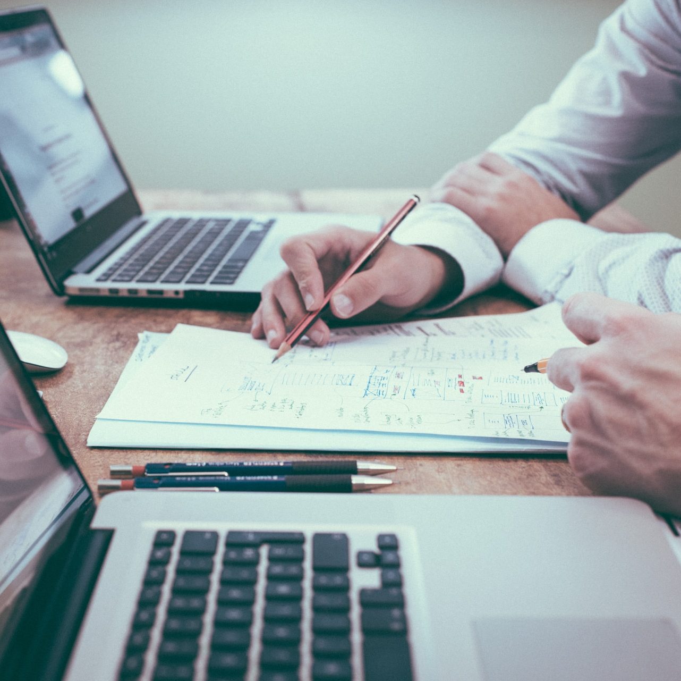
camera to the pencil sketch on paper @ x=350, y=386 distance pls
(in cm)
About 51.4 centimetres.

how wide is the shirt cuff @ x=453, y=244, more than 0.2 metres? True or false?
False

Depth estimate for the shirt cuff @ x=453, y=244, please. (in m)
0.639 metres from the camera.

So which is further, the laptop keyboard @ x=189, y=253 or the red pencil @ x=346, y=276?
The laptop keyboard lies farther out.

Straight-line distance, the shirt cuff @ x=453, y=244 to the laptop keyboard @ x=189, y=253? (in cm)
That's roughly 20.1 centimetres.

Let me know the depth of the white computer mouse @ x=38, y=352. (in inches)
I'd say 21.3 inches.

